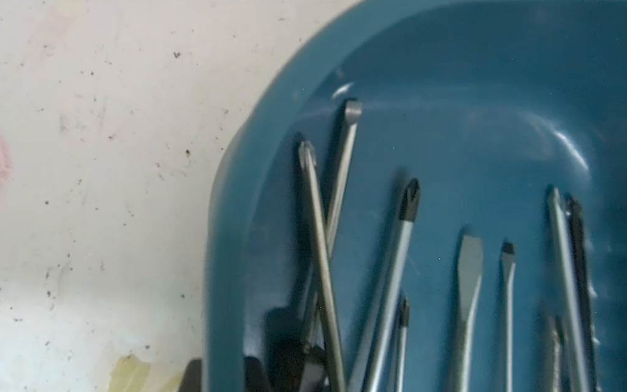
Compute the depth of the spot at (440, 120) in camera coordinates. Give it in cm. Return JSON. Answer: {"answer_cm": 15.7}
Now find how far the spot at (235, 373) is from the spot at (549, 153). Give it in cm. Return JSON. Answer: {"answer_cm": 14.3}
Give the depth of the spot at (113, 124) relative to the camera. Give it in cm. Return JSON. Answer: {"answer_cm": 13.9}
Compute the depth of the spot at (235, 373) in camera coordinates. Give it in cm. Return JSON. Answer: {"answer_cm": 7.0}
How far off is the spot at (146, 75) from whoever took this picture, in cm? Return JSON. Answer: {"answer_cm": 14.3}
I'd like to know the distance between the spot at (55, 386) and the spot at (440, 120). Give it in cm. Return JSON. Answer: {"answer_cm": 15.9}
Find the distance between the spot at (418, 295) and the camera. Give it in cm. Return JSON. Answer: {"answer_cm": 16.0}
Measure how far the spot at (146, 75) and the spot at (113, 124) are from each other. Give it in cm. Return JSON. Answer: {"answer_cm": 2.1}
